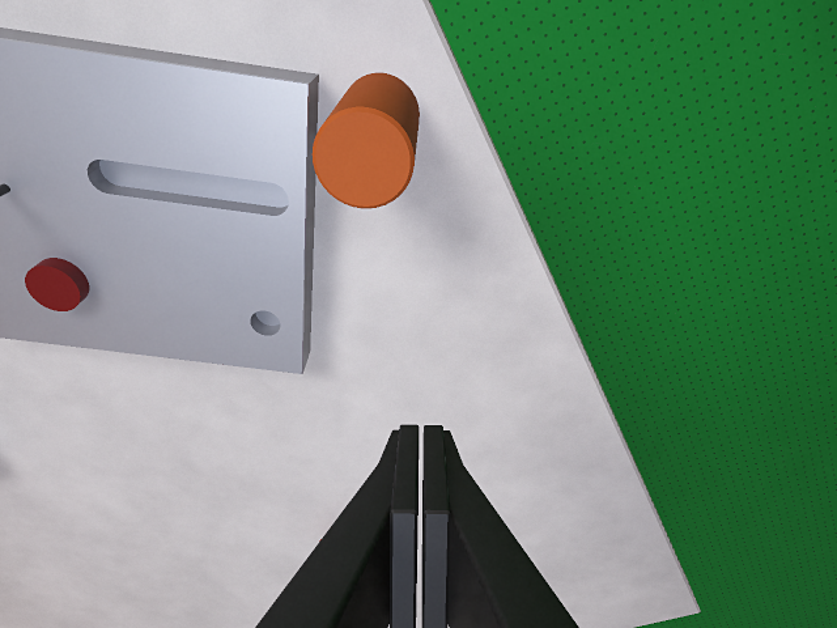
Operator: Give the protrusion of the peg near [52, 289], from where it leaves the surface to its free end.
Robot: 0.9cm
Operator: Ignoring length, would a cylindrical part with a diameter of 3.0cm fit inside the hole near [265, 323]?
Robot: nope
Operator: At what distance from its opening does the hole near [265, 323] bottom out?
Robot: 1.0cm
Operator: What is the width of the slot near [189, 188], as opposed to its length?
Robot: 1.6cm
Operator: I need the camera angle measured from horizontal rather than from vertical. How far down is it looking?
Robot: 57 deg
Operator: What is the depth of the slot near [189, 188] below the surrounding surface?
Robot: 1.1cm
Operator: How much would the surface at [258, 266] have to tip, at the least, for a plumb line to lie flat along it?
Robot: 90 deg
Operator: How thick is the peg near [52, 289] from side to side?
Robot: 2.6cm
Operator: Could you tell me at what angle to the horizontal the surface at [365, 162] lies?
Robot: 0 deg
